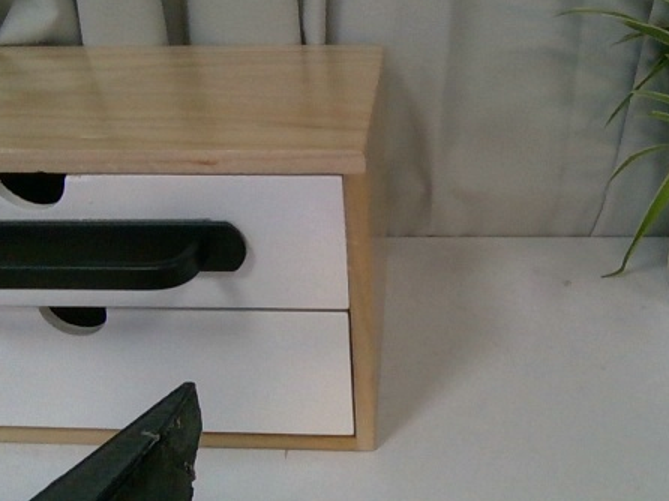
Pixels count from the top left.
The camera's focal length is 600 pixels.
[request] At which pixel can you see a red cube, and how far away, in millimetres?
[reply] I can't find the red cube in this picture.
